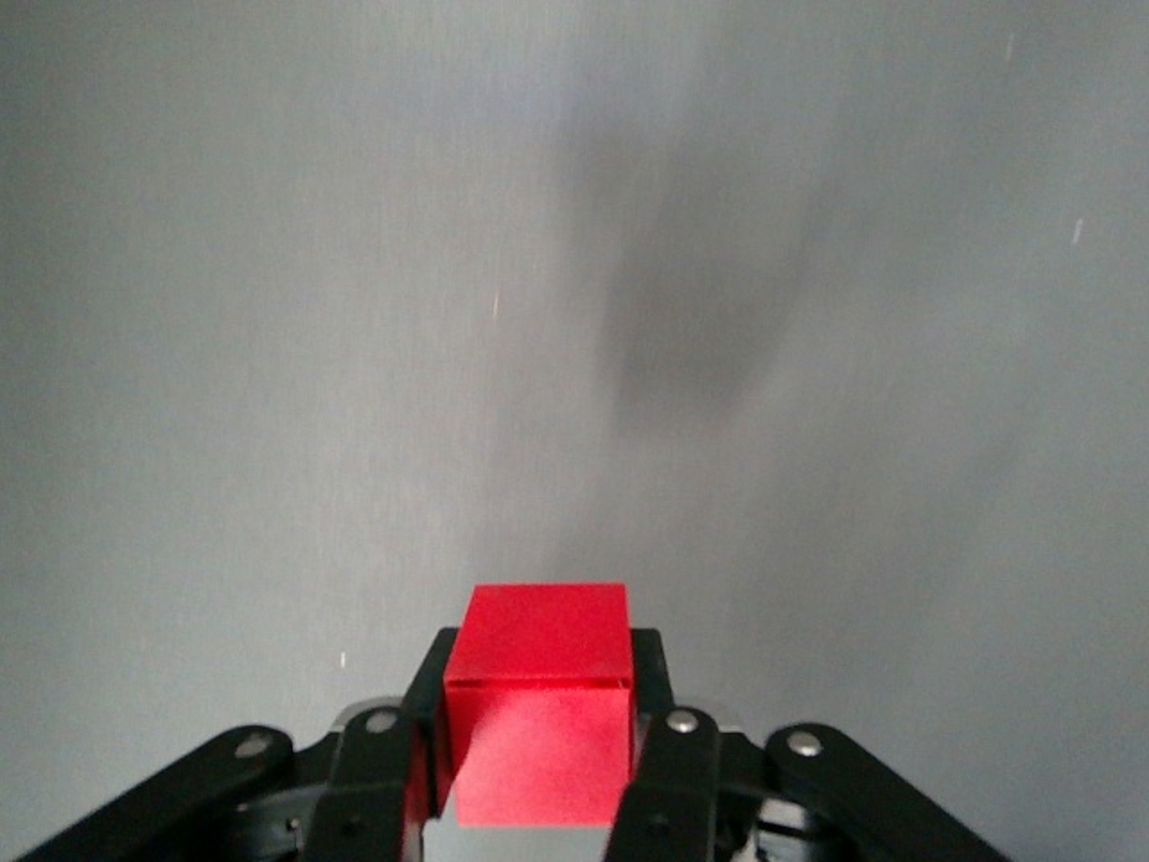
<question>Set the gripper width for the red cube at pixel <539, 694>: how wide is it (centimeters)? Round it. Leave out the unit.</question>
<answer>4</answer>
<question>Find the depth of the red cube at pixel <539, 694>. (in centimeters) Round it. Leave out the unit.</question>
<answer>13</answer>
